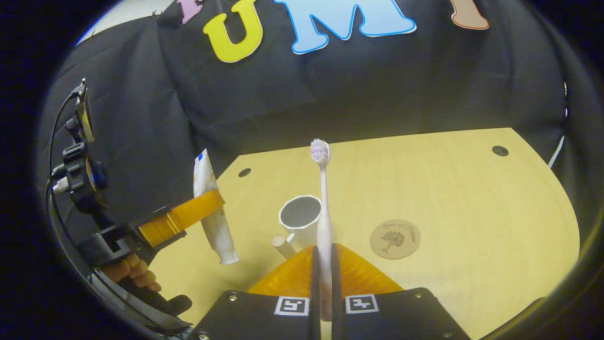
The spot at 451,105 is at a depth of 41.8 cm.
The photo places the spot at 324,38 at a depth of 43.0 cm.
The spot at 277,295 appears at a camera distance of 8.1 cm.
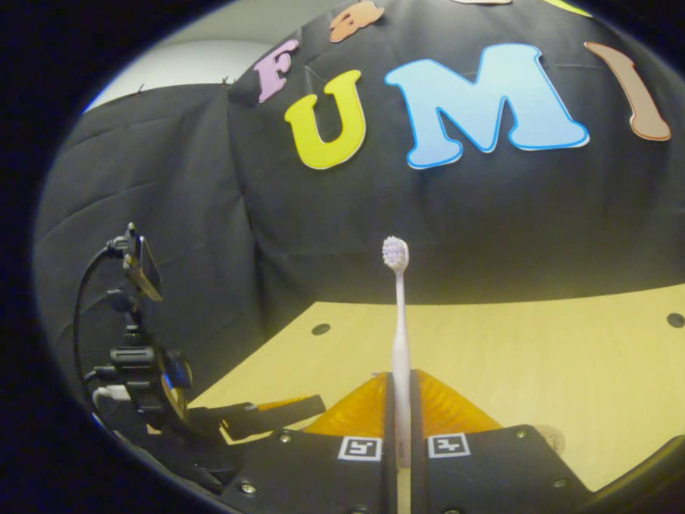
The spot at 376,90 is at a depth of 45.3 cm.
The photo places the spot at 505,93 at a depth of 28.5 cm.
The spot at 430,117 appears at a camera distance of 40.4 cm.
